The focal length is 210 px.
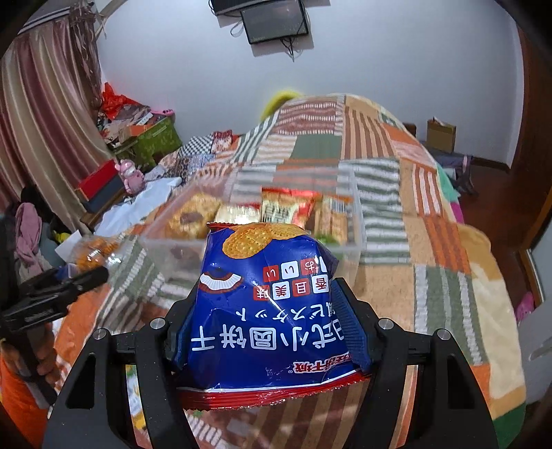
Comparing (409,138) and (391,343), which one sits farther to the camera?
(409,138)

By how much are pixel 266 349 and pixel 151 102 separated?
214.9cm

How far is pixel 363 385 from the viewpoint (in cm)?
13.3

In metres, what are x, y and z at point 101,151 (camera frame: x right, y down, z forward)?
(-1.406, -0.652, 1.277)

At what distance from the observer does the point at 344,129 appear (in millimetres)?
464

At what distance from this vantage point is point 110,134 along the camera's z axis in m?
1.321

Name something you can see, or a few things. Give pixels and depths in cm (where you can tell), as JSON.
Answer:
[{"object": "clear plastic bin", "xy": [359, 221]}, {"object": "blue biscuit bag", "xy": [265, 307], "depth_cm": 8.5}]

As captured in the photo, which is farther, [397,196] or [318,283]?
[397,196]

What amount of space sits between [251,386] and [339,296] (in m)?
0.056

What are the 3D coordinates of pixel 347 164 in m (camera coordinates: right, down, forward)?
(0.145, -0.121, 0.370)

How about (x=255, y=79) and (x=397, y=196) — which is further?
(x=255, y=79)

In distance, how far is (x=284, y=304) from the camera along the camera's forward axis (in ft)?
0.283

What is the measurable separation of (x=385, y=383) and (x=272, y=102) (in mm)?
1640

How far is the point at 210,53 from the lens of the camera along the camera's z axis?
1.125 metres

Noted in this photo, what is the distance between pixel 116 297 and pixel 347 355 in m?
0.348

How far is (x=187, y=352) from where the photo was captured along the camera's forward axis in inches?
2.69

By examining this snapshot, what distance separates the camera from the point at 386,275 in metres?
0.208

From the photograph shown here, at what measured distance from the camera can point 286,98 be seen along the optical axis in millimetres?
1321
